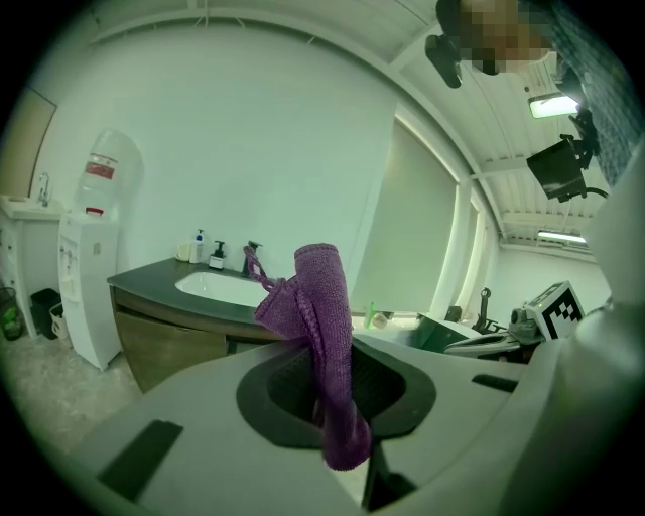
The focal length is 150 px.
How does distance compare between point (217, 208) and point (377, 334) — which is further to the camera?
point (377, 334)

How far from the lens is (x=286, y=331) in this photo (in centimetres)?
9.6

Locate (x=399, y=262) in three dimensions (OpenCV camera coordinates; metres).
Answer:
(0.742, 0.041, 1.492)

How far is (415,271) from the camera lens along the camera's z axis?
64.80 inches

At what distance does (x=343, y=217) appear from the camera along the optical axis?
3.285 ft

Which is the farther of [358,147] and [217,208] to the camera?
[358,147]

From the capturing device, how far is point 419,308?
1840 millimetres

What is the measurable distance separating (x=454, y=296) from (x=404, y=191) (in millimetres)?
2142

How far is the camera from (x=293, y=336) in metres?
0.095

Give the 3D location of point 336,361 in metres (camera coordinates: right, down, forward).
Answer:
(0.005, 0.058, 0.077)

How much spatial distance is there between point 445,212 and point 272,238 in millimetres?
2265

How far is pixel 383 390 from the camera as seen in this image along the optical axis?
62 mm

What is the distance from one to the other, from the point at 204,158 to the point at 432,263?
2.472 meters

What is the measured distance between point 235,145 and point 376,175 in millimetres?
982

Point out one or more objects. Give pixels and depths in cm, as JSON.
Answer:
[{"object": "cloth", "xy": [316, 343], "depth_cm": 8.3}]

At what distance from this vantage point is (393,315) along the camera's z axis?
169.3 cm

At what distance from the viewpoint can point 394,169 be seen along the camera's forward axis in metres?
1.295

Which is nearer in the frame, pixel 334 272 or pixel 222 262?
pixel 334 272
